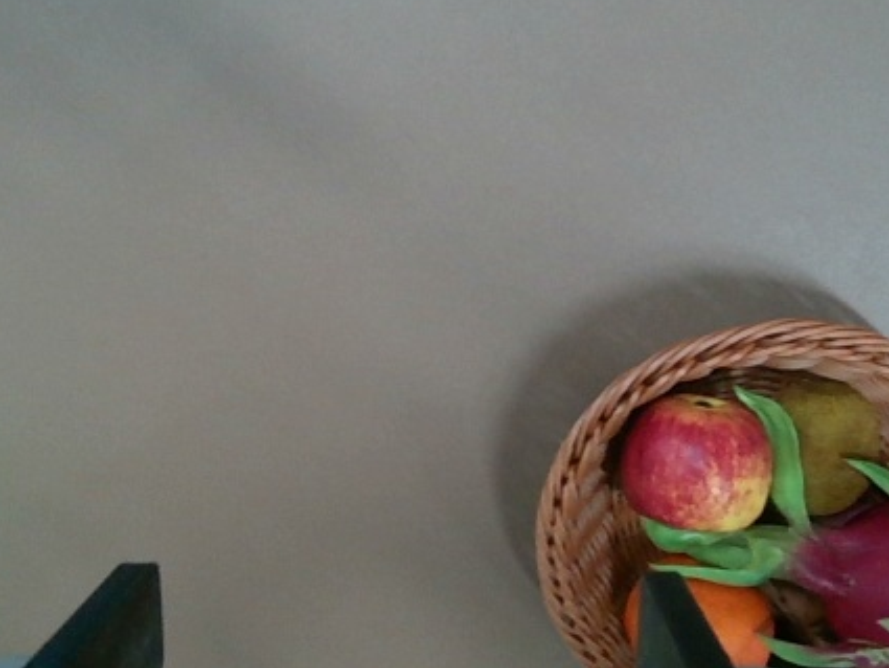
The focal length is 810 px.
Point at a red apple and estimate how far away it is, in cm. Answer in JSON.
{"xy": [699, 449], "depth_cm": 38.7}
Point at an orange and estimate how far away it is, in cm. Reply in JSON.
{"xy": [741, 616], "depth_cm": 41.0}
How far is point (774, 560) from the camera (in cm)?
39.2
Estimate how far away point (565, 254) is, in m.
0.46
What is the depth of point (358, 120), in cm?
45.4
